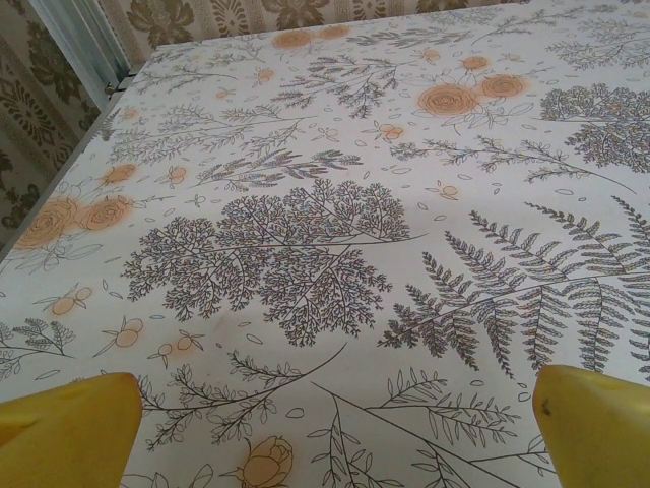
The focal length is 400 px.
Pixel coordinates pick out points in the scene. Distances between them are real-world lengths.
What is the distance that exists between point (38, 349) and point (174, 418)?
0.087m

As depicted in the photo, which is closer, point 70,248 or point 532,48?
point 70,248

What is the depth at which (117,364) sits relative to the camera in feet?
0.592

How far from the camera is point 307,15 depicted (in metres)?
0.397

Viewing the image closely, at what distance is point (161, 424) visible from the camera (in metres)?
0.160

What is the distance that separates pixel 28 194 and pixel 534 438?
1.337ft

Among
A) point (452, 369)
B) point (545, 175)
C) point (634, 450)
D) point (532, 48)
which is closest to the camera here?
point (634, 450)

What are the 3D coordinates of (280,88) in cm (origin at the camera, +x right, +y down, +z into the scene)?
(-3.9, -12.6, 32.0)

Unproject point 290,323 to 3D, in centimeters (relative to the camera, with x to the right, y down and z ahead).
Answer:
(-1.7, 3.6, 18.2)

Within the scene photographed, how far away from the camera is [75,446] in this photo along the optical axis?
7.3 centimetres

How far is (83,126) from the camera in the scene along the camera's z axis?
0.411 metres

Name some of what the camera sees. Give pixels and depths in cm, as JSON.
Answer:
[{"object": "floral-patterned table", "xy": [305, 151], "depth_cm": 26.3}]

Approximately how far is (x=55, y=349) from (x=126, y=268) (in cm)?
5.1

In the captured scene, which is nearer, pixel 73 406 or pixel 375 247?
pixel 73 406

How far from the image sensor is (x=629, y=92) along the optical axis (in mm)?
257

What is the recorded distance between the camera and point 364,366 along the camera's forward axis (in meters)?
0.164

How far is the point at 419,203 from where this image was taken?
21.8cm

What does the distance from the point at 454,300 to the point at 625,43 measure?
0.884 ft
